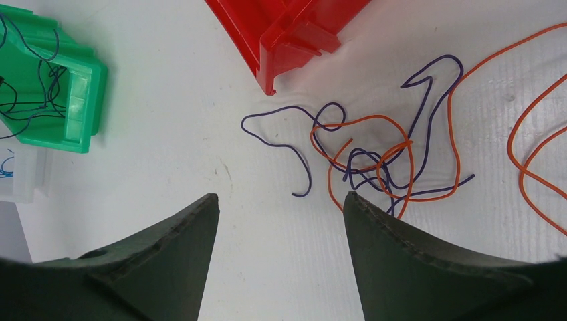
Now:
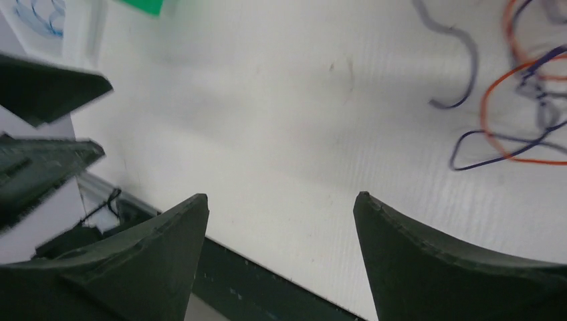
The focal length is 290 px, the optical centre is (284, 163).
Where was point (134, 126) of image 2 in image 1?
[83, 241]
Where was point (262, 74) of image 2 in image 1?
[173, 183]
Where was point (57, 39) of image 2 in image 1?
[8, 178]
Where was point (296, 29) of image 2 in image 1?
[187, 148]
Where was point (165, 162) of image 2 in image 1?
hidden
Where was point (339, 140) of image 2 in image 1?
[236, 225]
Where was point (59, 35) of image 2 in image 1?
[10, 175]
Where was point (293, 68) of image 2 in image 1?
[192, 175]
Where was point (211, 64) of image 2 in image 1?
[136, 180]
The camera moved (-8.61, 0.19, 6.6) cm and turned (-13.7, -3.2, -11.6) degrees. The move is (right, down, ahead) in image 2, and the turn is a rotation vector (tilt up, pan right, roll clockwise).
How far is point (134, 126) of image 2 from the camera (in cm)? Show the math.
In image 1: (83, 241)
Lens distortion: small
With the camera's turn undone = (83, 241) rotated by (13.7, 3.2, 11.6) degrees = (105, 131)
Parallax in x = 105 − 134 = -29 px
Pixels from centre = 105 − 284 = -179 px
Depth = (focal length × move right − pixels from centre × move ahead) ÷ parallax = (290 × (-8.61) − (-179) × 6.6) ÷ (-29) = (-2496.9 − (-1181.4)) ÷ (-29) = -1315.5 ÷ (-29) = 45.4 cm
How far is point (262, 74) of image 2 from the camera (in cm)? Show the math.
In image 1: (173, 183)
Lens distortion: small
With the camera's turn undone = (173, 183) rotated by (13.7, 3.2, 11.6) degrees = (194, 93)
Parallax in x = 194 − 262 = -68 px
Pixels from centre = 194 − 284 = -90 px
Depth = (focal length × move right − pixels from centre × move ahead) ÷ parallax = (290 × (-8.61) − (-90) × 6.6) ÷ (-68) = (-2496.9 − (-594)) ÷ (-68) = -1902.9 ÷ (-68) = 28.0 cm
